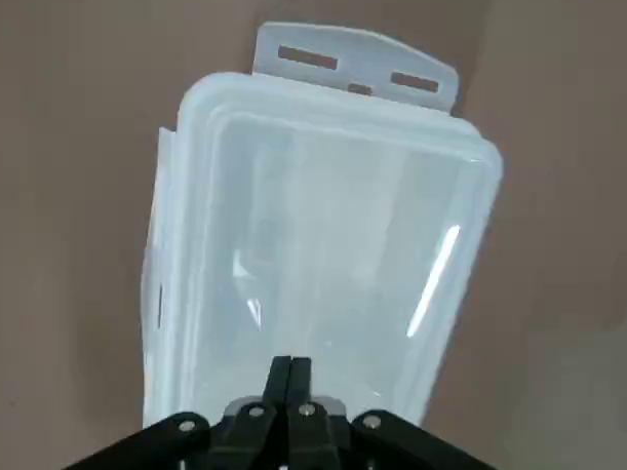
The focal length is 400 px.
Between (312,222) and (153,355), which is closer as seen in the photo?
(153,355)

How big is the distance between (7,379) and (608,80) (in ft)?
1.847

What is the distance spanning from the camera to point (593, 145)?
0.309 meters

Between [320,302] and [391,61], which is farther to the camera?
[320,302]

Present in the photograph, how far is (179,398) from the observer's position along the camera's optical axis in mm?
248

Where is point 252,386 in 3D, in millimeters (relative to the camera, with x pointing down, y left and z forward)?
(116, 46, 305)

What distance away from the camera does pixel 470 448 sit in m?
0.406

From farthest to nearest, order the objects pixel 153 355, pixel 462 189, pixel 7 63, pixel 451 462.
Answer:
pixel 7 63 > pixel 153 355 > pixel 462 189 > pixel 451 462

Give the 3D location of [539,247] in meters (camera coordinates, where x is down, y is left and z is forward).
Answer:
(0.011, -0.193, 0.336)

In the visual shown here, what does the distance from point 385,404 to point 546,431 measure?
0.217m

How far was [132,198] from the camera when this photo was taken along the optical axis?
0.313m

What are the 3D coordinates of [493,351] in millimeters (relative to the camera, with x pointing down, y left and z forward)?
(109, -168, 369)

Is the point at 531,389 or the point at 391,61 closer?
the point at 391,61

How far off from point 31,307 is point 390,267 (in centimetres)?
30.6

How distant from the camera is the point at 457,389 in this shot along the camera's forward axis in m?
0.381

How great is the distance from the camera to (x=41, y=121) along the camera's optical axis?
0.293 m

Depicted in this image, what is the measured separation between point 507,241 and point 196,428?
304mm

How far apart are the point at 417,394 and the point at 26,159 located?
0.334 meters

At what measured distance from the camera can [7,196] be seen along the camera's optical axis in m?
0.310

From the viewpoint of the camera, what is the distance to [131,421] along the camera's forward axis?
0.382 meters

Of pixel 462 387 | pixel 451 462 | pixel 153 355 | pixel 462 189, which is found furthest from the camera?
pixel 462 387

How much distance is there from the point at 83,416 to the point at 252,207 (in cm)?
28.1

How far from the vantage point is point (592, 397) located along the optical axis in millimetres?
389
